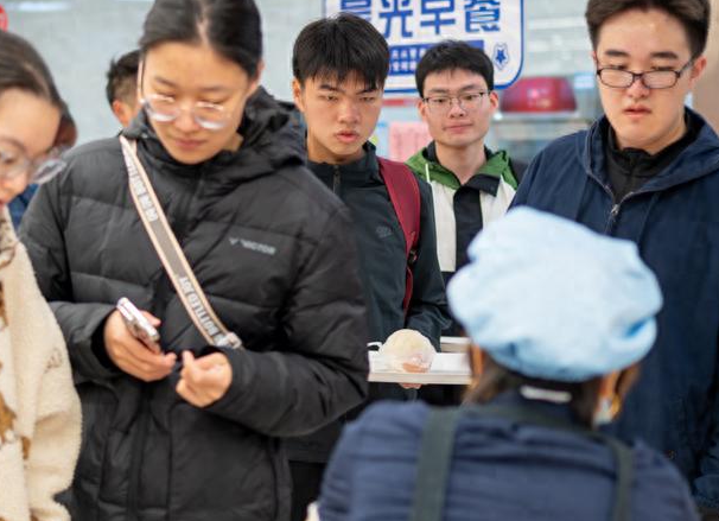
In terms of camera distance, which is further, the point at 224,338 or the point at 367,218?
the point at 367,218

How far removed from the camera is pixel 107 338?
2216 millimetres

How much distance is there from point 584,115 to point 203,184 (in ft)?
11.2

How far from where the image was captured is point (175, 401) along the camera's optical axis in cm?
228

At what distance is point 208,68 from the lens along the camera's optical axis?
7.28 feet

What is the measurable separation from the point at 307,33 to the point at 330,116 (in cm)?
21

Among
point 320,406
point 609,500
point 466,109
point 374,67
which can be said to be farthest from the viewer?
point 466,109

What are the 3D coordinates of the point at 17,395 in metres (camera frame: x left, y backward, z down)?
(0.48, -2.11, 0.19)

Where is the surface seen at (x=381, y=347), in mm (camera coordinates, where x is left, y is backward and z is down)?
(-49, -3365, 192)

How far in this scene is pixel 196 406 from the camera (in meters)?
2.27

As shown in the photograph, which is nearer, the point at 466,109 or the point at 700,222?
the point at 700,222

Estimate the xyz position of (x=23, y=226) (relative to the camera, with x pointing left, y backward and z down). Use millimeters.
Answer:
(556, -2481, -57)

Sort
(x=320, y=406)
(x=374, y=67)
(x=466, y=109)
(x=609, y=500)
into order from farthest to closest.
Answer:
(x=466, y=109)
(x=374, y=67)
(x=320, y=406)
(x=609, y=500)

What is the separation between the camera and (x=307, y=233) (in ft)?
7.62

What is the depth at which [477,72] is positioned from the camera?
4.73m

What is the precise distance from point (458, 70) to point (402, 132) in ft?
3.74

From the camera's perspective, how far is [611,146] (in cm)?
276

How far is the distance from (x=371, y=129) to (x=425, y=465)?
2.13 m

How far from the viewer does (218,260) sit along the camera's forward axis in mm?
2309

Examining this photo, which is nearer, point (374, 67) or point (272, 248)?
point (272, 248)

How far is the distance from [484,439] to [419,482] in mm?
77

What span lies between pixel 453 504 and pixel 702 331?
1211mm

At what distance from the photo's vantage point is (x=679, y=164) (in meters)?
2.63
